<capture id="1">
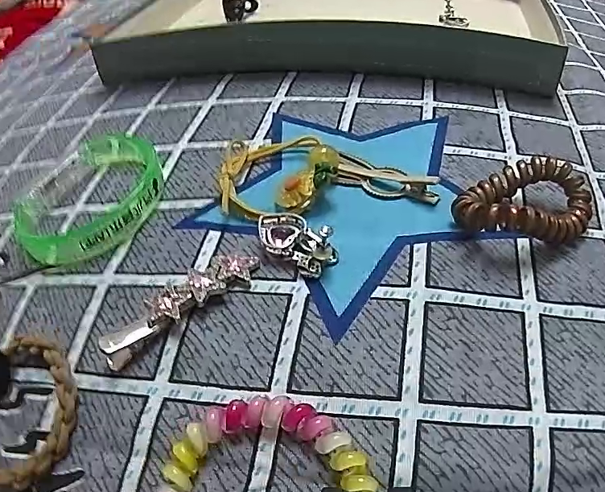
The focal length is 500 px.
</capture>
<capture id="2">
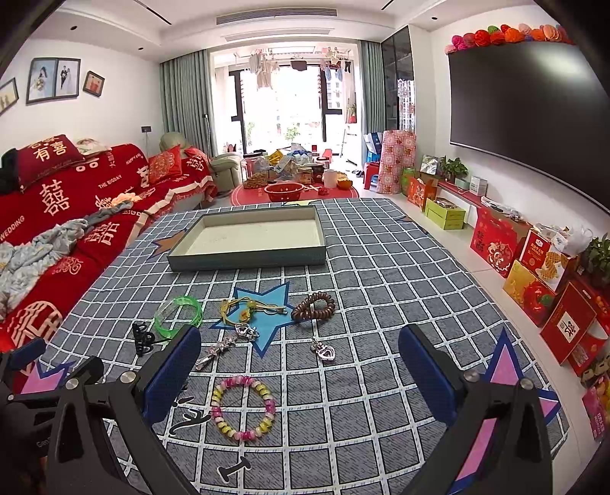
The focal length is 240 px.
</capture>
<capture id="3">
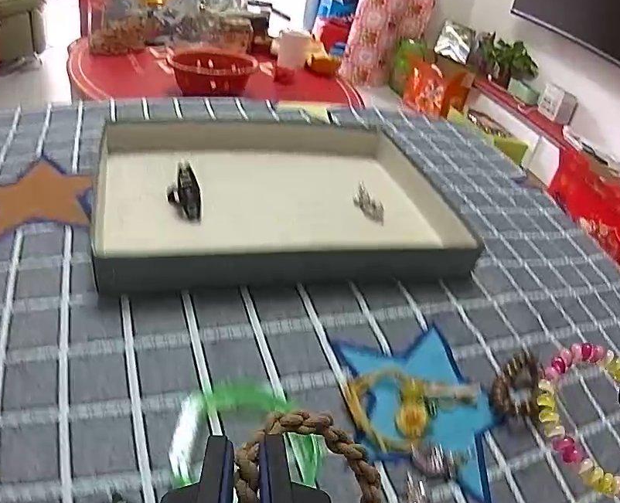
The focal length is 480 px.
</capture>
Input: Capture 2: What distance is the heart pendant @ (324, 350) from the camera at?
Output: 0.250 m
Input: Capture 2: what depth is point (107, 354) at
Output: 0.232 m
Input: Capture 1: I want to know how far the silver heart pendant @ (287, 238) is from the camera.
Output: 0.182 m
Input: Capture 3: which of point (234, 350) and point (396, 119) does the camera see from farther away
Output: Point (396, 119)
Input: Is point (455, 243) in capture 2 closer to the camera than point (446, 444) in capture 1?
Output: No
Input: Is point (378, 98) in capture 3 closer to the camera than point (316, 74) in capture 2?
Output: Yes
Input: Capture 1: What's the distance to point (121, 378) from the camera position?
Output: 0.154 m
